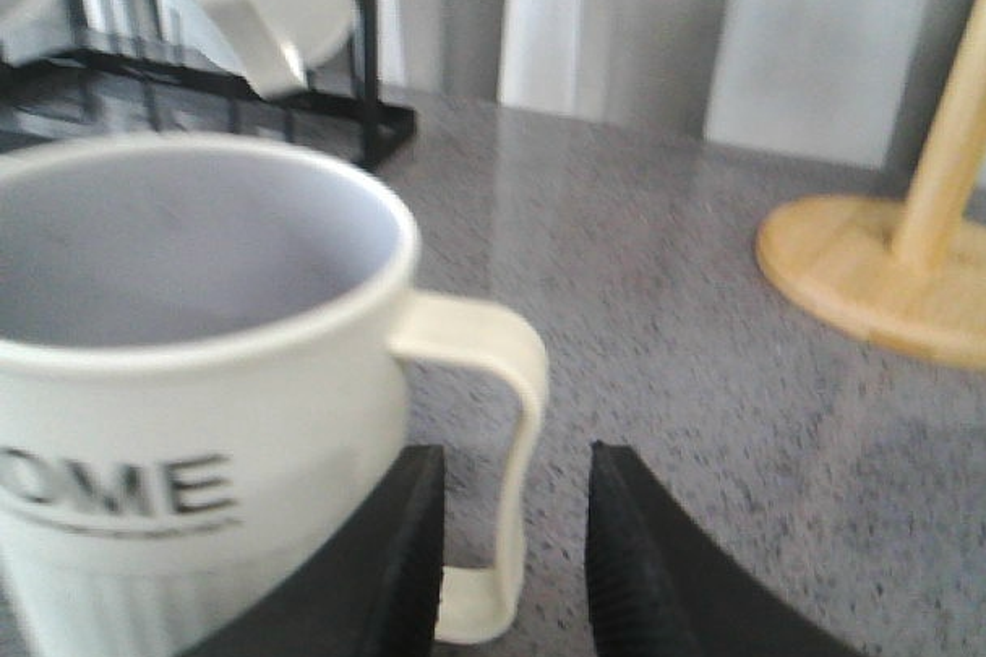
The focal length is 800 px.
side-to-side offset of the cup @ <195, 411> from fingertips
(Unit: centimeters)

Something like 4.6 cm left.

